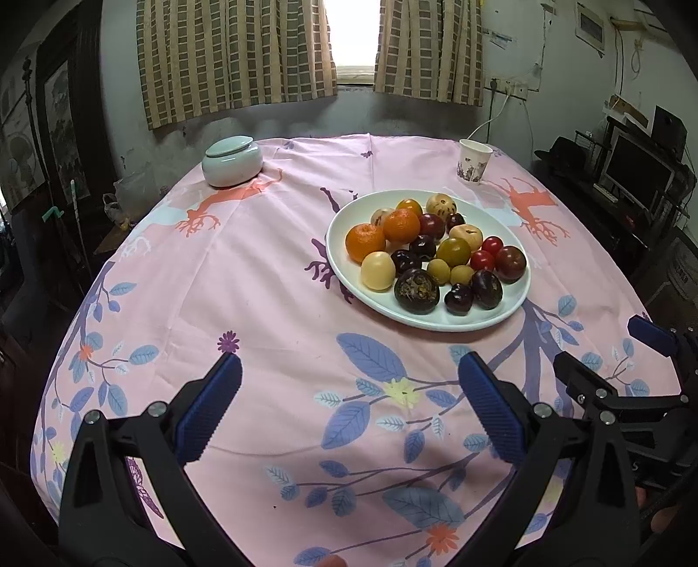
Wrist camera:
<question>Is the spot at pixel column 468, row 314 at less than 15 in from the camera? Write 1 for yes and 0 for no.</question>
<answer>1</answer>
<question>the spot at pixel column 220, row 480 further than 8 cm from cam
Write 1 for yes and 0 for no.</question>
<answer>1</answer>
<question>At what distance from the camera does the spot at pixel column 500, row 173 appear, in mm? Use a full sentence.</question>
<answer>Measured from the camera, the spot at pixel column 500, row 173 is 530 mm away.</answer>
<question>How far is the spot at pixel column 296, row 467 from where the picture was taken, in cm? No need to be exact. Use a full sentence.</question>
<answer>Relative to the camera, the spot at pixel column 296, row 467 sits at a depth of 17 cm.</answer>
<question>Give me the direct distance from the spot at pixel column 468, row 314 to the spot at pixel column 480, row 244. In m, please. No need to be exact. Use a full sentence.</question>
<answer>The actual distance between the spot at pixel column 468, row 314 and the spot at pixel column 480, row 244 is close to 0.11 m.</answer>
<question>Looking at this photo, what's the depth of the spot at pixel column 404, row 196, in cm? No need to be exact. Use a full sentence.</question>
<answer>The camera is separated from the spot at pixel column 404, row 196 by 40 cm.</answer>
